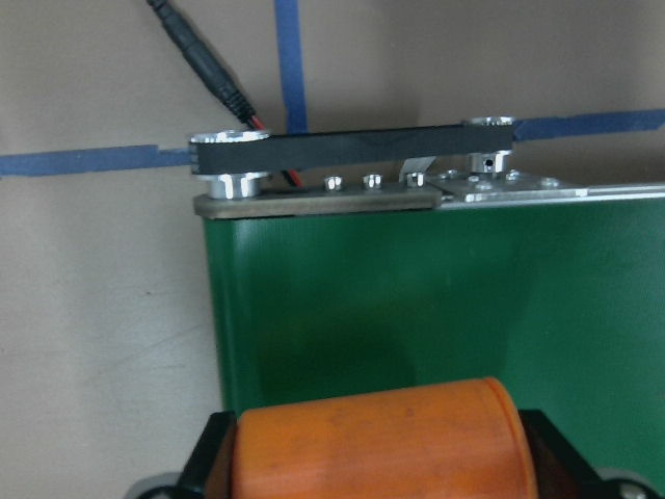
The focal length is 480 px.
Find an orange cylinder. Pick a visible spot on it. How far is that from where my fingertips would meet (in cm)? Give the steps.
Where the fingertips would meet: pixel (372, 424), depth ≈ 16.0 cm
Orange cylinder: pixel (447, 441), depth ≈ 13.4 cm
Ahead = object depth − fingertip depth = 13.4 − 16.0 = -2.6 cm
Right of the fingertips ≈ 1.9 cm
Down from the fingertips ≈ -0.5 cm
Total distance = √(ahead² + right² + down²) = √((-2.6)² + 1.9² + (-0.5)²) = 3.3 cm
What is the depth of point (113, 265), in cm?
22.8
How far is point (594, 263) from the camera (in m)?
0.175
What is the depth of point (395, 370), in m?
0.177
